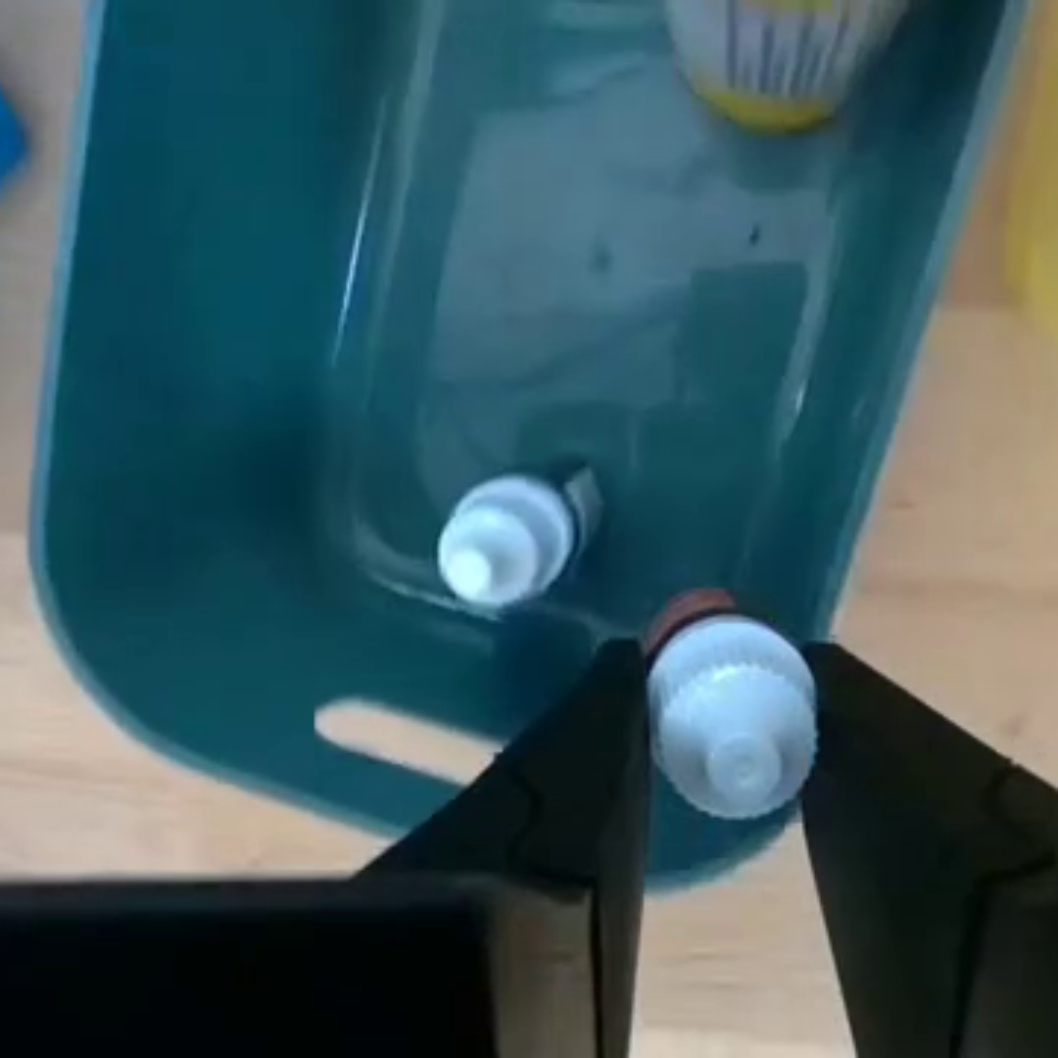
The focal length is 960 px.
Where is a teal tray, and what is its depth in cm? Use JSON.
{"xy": [207, 442], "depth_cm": 14.9}
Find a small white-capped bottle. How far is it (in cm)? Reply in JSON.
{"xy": [730, 715], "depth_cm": 8.9}
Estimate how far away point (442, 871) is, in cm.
5.9
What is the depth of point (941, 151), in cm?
12.3
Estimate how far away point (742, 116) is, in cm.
15.1
